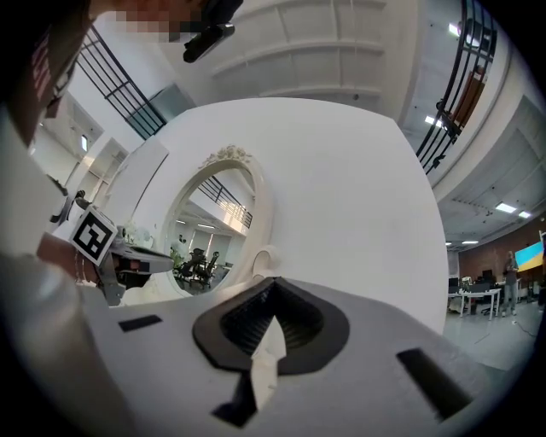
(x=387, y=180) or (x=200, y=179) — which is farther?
(x=200, y=179)

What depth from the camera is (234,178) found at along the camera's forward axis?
0.545 m

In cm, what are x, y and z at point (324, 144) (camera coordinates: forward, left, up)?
(51.2, -21.8, 30.9)

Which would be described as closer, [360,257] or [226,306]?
[226,306]

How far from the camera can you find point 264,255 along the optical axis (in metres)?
0.323

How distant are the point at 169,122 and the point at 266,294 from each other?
8.397ft

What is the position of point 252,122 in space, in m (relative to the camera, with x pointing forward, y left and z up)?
(0.704, 0.144, 0.577)

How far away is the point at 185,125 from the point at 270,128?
1.088 metres

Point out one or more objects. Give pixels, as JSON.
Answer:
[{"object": "mirror", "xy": [214, 222]}]

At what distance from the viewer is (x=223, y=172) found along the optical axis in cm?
58.6

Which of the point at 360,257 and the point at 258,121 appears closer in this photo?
the point at 360,257

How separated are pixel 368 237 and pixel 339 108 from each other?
32.95 inches

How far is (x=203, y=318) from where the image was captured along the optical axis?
0.048m

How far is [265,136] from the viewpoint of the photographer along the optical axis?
61.0 centimetres

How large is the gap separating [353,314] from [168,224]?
0.719 metres

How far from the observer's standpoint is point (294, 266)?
345mm

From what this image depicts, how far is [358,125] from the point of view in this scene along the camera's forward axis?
55.1 centimetres

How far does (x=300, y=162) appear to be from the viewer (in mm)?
488
